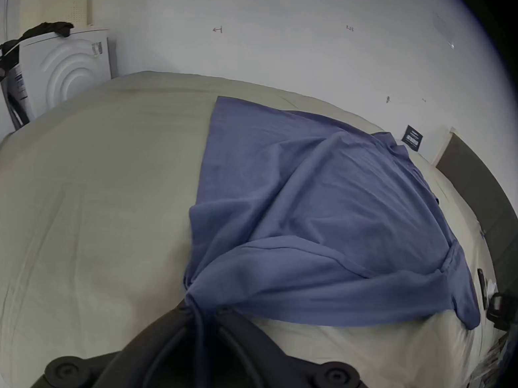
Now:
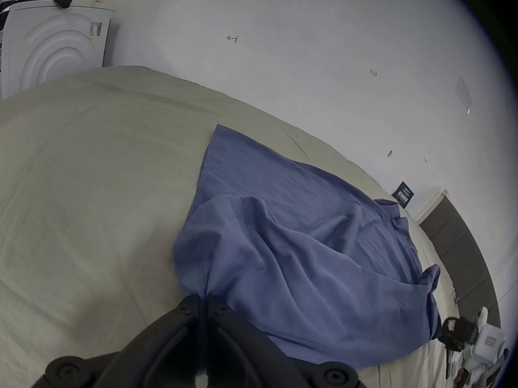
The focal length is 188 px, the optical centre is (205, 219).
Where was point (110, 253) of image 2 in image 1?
[163, 156]
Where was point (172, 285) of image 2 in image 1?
[201, 163]
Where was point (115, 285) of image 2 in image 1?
[168, 166]
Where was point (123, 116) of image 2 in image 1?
[149, 103]
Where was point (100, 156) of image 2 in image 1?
[142, 123]
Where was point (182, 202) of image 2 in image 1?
[201, 133]
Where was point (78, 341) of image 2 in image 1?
[147, 192]
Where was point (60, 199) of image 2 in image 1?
[125, 143]
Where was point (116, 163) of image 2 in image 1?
[155, 124]
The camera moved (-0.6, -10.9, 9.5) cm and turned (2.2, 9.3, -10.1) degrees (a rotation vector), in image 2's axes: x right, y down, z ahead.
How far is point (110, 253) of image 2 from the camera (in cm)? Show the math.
In image 1: (163, 156)
Lens distortion: too large to triangulate
Depth by eye ≈ 12.6 cm
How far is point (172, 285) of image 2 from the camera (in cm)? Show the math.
In image 1: (201, 163)
Lens distortion: small
With the camera's turn undone = (201, 163) rotated by (-2.2, -9.3, 10.1) degrees = (180, 168)
Shift in y = 168 - 285 = -117 px
Pixels from centre = 168 - 219 = -51 px
Depth = (focal length × move down - pixels from centre × move ahead) / shift = (188 × (-10.9) - (-51) × 9.5) / (-117) = (-2049.2 - (-484.5)) / (-117) = -1564.7 / (-117) = 13.4 cm
